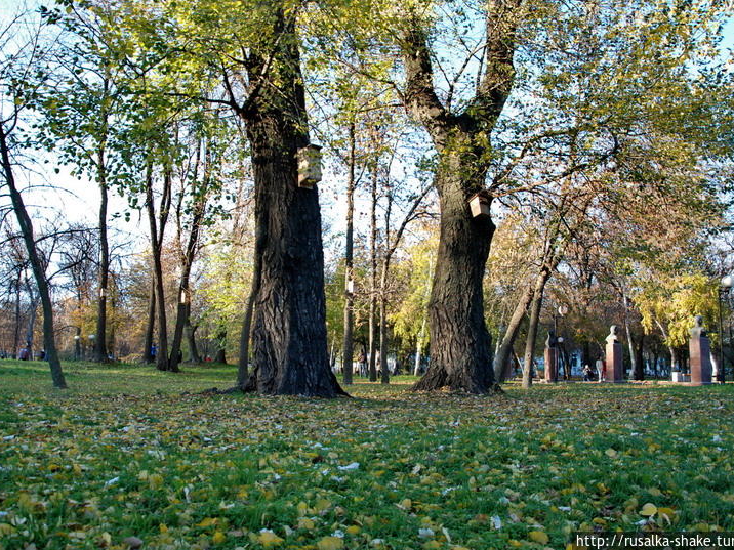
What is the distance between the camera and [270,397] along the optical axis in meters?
10.6

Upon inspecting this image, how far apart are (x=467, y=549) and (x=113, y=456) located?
299 cm

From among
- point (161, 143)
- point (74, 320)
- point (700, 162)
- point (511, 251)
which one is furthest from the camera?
point (74, 320)

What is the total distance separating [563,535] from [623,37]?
10.8 metres

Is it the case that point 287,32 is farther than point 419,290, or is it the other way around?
point 419,290

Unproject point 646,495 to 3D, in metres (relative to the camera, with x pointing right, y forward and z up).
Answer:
(1.75, 3.82, -1.38)

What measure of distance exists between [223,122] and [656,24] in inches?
318

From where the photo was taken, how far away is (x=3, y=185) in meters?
12.3

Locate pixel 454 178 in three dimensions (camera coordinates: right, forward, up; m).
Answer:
(1.85, 12.90, 2.03)

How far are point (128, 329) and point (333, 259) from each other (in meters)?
30.6

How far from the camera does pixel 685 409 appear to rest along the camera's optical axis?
30.9ft

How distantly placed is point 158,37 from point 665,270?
37.6 feet

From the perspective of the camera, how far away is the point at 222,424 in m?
7.22

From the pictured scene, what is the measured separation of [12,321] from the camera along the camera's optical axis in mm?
59882

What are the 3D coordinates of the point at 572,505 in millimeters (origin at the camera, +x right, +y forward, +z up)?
(1261, 3745, -1414)

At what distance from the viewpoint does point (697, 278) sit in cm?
3182

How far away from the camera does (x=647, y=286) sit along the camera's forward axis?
17856 mm

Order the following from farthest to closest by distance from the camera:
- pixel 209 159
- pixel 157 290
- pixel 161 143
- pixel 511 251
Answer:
pixel 157 290, pixel 511 251, pixel 209 159, pixel 161 143

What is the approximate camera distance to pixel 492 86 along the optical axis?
1294 centimetres

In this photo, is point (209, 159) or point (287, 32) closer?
point (287, 32)

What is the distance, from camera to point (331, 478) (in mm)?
4233

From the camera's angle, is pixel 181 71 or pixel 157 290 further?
pixel 157 290

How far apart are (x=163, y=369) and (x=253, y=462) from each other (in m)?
23.9
